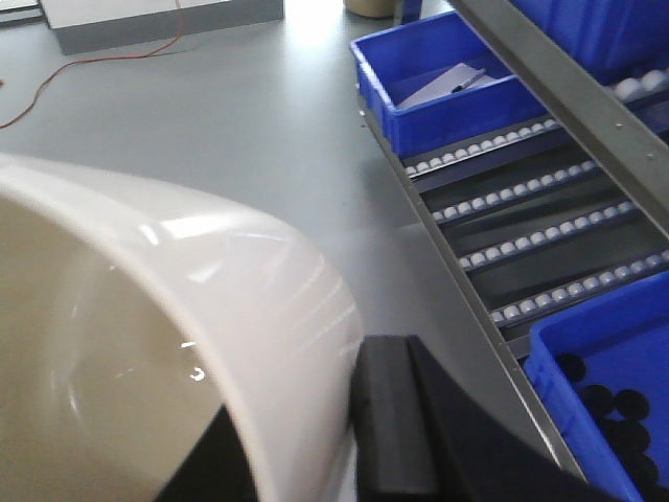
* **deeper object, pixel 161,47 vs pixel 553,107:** pixel 161,47
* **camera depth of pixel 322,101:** 1.89 meters
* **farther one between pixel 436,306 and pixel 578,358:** pixel 436,306
